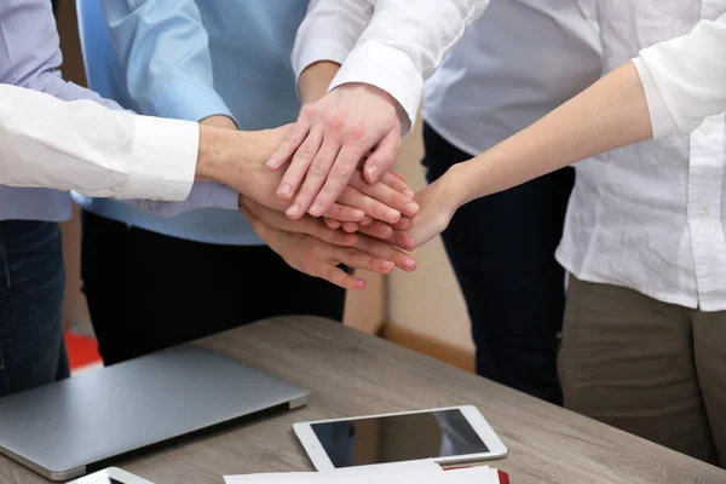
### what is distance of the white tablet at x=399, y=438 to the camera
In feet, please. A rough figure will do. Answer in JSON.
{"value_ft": 5}

